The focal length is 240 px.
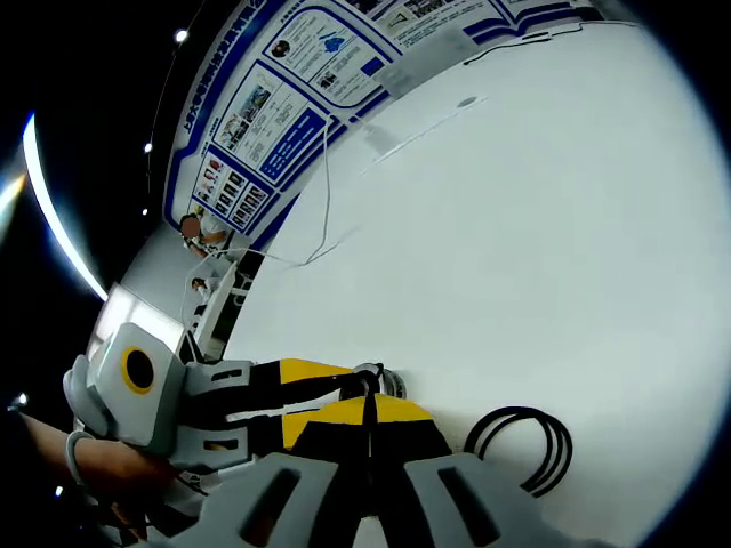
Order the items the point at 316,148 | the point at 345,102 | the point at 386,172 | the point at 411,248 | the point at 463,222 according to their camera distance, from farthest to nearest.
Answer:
the point at 316,148 > the point at 345,102 > the point at 386,172 > the point at 411,248 > the point at 463,222

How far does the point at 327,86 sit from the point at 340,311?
85.05 inches

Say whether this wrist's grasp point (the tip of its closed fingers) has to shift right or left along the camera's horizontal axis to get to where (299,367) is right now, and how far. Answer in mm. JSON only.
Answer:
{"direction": "left", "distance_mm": 47}

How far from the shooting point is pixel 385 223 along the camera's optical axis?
0.268m

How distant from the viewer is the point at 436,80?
0.572 meters

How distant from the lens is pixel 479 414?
0.321 ft

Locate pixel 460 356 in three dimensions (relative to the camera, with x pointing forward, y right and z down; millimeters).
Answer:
(124, 51, 42)

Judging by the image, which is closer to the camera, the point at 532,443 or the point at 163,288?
the point at 532,443

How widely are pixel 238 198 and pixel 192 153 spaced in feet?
3.102

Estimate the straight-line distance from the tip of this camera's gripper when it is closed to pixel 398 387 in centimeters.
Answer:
1.6

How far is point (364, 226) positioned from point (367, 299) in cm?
12.2

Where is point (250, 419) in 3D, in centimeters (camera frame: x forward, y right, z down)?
(10.9, -6.7, 7.8)

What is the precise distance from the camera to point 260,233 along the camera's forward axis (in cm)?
326.7

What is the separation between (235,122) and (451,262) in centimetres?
274.5

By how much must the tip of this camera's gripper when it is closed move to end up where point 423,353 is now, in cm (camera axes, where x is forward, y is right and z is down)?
(1.9, 2.9, -1.7)

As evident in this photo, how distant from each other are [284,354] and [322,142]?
2.312m

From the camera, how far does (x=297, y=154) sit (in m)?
2.169

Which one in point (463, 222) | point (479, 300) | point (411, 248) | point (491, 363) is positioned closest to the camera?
point (491, 363)

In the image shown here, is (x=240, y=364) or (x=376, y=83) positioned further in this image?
(x=376, y=83)

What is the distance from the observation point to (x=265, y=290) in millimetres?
510

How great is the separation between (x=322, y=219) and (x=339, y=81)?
1.870 m

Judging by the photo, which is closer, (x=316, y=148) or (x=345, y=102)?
(x=345, y=102)

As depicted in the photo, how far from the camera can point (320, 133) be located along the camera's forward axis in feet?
6.395

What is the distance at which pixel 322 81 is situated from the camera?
4.879ft

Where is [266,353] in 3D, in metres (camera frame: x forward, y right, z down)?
(0.323, -0.152, 0.105)

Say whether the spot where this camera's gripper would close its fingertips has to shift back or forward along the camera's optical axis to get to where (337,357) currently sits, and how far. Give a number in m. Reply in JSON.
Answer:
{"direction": "forward", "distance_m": 0.077}

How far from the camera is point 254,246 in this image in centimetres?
344.2
